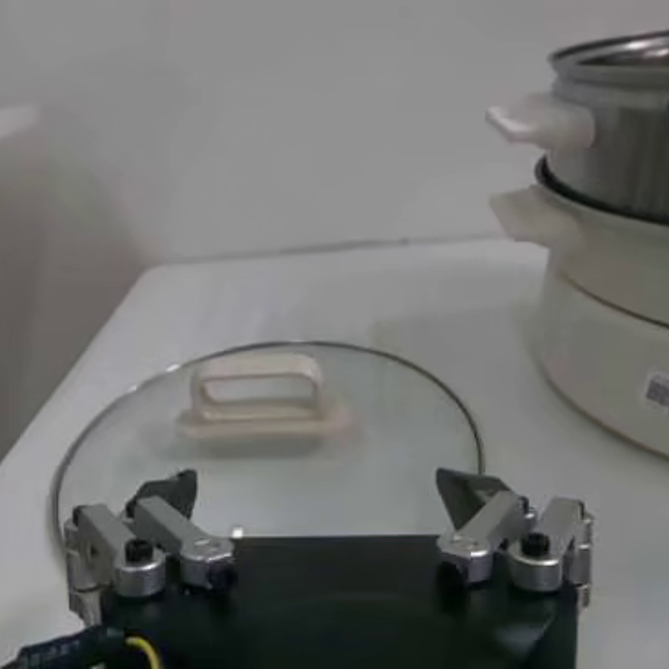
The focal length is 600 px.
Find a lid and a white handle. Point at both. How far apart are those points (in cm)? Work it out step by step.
Lid: pixel (315, 428), depth ~ 38.4 cm
White handle: pixel (542, 122), depth ~ 33.7 cm
Offset across the image ~ 22.0 cm
Depth offset = 38.4 - 33.7 = 4.7 cm
Total distance = sqrt(offset across the image**2 + depth offset**2) = sqrt(22.0**2 + 4.7**2) = 22.5 cm
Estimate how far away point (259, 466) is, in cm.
39.7
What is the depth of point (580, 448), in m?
0.38
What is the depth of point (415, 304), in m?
0.58
